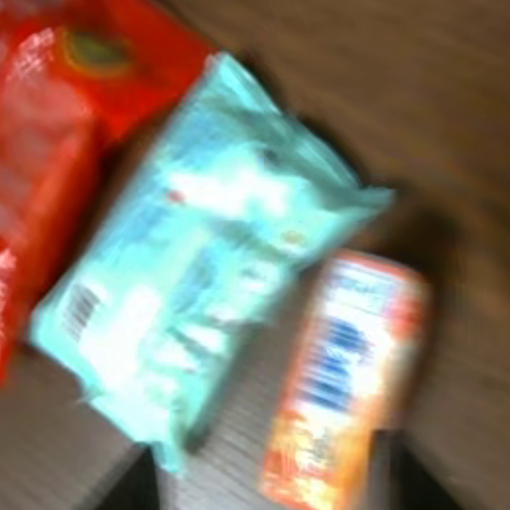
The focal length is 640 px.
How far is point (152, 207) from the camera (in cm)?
22.5
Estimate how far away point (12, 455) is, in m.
0.259
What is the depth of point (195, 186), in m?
0.223
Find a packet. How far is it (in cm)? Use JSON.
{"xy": [245, 199], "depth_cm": 21.8}
